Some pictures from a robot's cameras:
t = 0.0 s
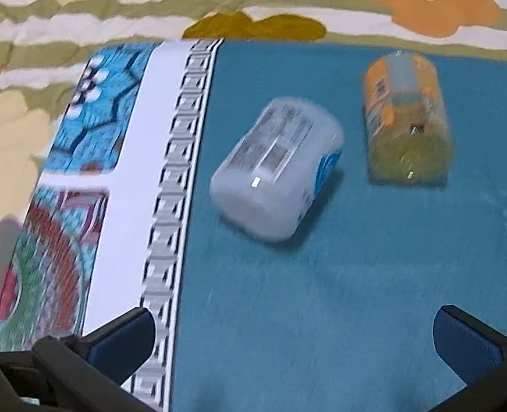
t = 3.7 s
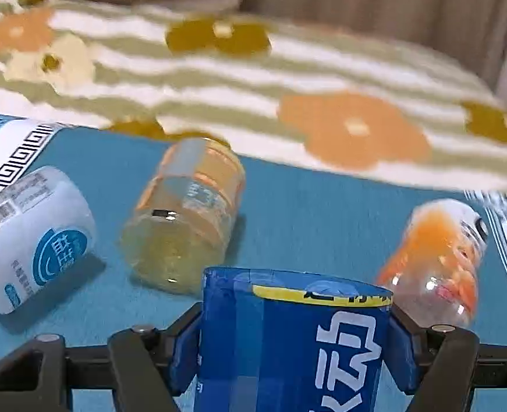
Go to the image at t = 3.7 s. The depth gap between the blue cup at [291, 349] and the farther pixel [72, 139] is 244 mm.
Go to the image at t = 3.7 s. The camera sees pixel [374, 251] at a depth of 294 mm.
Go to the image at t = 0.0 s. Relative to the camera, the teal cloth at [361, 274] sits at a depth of 268 mm.
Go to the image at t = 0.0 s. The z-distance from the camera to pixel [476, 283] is 257 mm.
